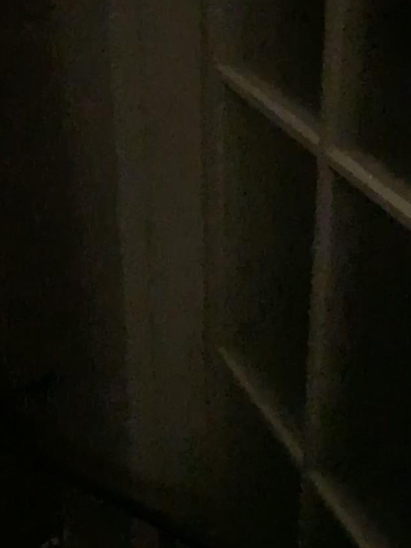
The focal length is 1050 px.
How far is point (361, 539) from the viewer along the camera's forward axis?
2.34 metres

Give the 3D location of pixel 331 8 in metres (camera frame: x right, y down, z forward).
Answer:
(0.25, -0.52, 2.11)

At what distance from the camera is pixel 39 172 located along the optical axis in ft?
14.1

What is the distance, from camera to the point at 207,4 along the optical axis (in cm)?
279

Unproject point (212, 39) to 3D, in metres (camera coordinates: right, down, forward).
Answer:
(0.02, -0.62, 2.83)

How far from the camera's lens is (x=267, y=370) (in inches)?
125

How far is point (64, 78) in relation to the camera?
354 centimetres

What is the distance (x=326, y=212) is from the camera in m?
2.30

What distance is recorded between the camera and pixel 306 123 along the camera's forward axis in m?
2.43

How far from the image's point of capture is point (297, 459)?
2.70 metres

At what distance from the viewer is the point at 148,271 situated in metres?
3.16

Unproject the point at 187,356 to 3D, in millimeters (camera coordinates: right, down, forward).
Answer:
(-54, 256, 3284)
